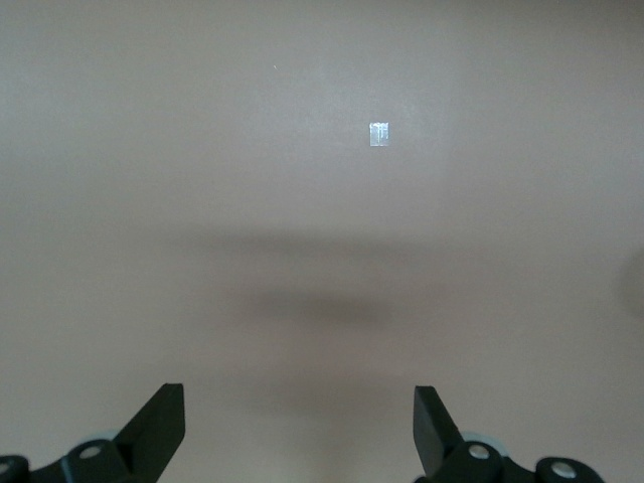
As seen in the photo, which lies farther from the camera: the spot at pixel (244,467) or the spot at pixel (405,161)?
=> The spot at pixel (244,467).
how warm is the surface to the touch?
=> can't tell from a photo
Which is closer to the camera if you compare the spot at pixel (317,164) and the spot at pixel (46,441)?
=> The spot at pixel (317,164).
what depth is the small pale tag at pixel (379,133) at
(in meters)
=> 0.516m.
Kindly provide the distance between the spot at pixel (73,22) and the small pale tag at pixel (379,133). (in meters)
=> 0.420m.
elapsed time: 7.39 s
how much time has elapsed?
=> 7.39 s
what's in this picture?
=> a plain greyish surface with a small pale square on it, seen from above two dark gripper fingers.
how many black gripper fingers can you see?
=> there are two black gripper fingers.
